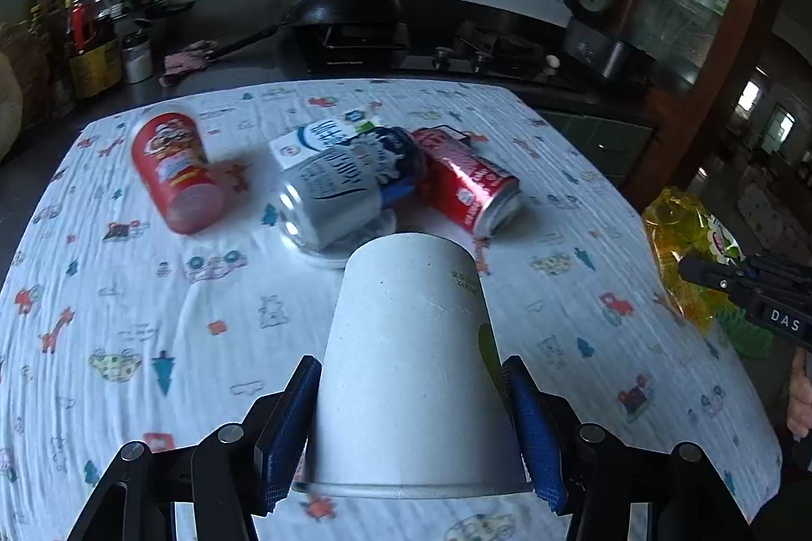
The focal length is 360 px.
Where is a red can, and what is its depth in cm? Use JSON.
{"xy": [467, 181], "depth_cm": 28.5}
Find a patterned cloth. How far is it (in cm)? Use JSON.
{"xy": [118, 337], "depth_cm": 19.7}
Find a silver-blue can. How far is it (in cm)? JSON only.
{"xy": [346, 186], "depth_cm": 23.8}
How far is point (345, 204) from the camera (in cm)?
24.0
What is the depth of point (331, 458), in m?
0.079
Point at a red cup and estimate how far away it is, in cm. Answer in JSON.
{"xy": [174, 169], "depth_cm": 23.4}
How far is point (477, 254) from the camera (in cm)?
31.1
